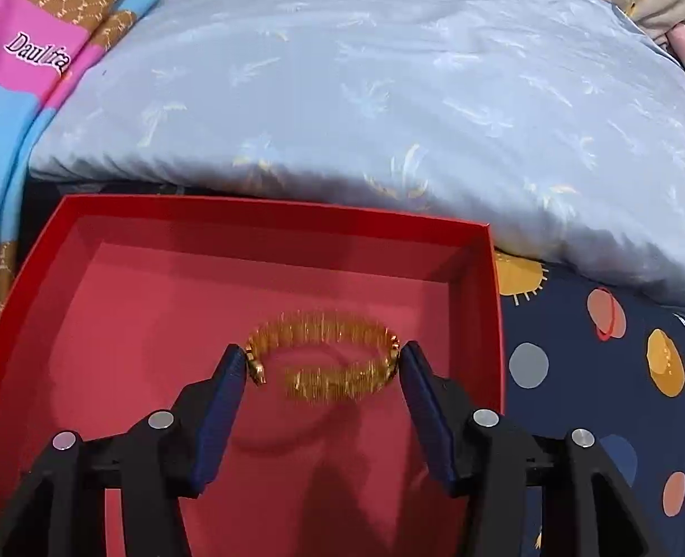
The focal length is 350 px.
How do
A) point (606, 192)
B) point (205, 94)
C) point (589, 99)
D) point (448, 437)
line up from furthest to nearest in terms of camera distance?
point (589, 99) → point (205, 94) → point (606, 192) → point (448, 437)

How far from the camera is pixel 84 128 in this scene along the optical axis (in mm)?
206

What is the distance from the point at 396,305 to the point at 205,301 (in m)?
0.10

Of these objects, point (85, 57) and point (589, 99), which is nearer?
point (589, 99)

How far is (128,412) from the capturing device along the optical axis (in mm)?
143

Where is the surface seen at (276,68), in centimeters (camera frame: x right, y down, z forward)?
(-4.9, -16.3, 23.0)

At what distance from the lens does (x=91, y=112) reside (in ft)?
0.71

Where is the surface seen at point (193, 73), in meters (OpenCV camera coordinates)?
(-0.122, -0.169, 0.232)

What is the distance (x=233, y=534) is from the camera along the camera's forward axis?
116mm

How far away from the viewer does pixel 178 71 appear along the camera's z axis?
0.24m

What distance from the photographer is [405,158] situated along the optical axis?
0.573 feet

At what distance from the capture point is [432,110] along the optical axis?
19.9 cm

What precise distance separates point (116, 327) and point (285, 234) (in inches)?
4.42

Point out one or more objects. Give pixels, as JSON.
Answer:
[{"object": "gold bracelet", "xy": [327, 361]}]

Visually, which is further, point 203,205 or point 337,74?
point 337,74

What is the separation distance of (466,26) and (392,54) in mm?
147

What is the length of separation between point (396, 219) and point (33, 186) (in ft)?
1.08

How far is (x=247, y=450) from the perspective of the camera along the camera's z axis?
138mm
